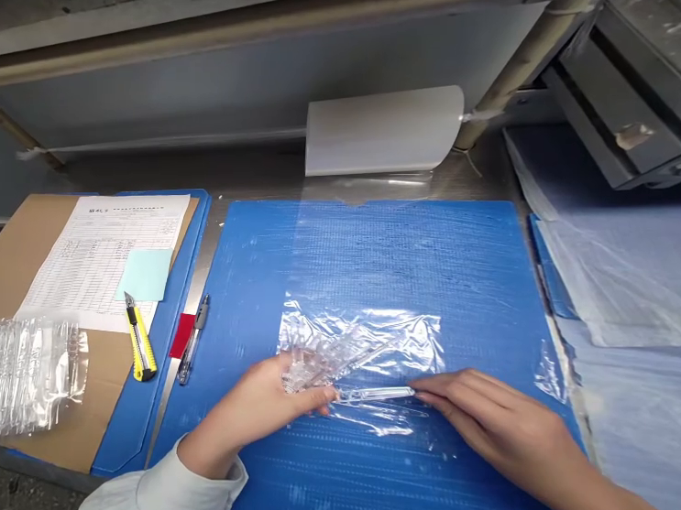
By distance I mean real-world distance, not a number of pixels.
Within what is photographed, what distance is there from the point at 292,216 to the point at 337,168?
0.320 ft

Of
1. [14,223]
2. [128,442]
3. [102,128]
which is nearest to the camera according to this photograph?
[128,442]

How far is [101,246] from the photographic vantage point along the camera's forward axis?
0.353 m

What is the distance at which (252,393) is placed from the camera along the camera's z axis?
0.218 meters

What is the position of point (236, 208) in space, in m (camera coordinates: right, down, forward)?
(-0.150, -0.097, 0.426)

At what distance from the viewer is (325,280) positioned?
0.376m

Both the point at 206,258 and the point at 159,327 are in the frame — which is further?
the point at 206,258

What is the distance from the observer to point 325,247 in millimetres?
403

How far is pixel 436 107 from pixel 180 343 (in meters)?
0.466

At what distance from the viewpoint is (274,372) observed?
238 mm

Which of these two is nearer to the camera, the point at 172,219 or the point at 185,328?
the point at 185,328

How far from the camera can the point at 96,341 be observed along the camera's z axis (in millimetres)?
277

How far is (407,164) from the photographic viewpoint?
42.8 cm

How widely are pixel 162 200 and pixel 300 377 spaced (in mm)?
393

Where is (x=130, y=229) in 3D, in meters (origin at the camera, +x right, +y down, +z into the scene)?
(-0.313, -0.057, 0.375)

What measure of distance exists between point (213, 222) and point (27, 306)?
0.321 meters

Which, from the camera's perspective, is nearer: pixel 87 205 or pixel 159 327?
pixel 159 327

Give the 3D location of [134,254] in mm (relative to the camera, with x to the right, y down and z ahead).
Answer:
(-287, -4, 352)

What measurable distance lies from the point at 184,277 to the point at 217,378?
0.563ft

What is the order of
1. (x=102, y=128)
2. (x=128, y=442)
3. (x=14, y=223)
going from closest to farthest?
(x=128, y=442) < (x=14, y=223) < (x=102, y=128)

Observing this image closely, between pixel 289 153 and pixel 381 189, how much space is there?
0.658 feet

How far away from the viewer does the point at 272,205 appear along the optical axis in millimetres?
436

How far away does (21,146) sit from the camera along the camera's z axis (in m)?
0.379
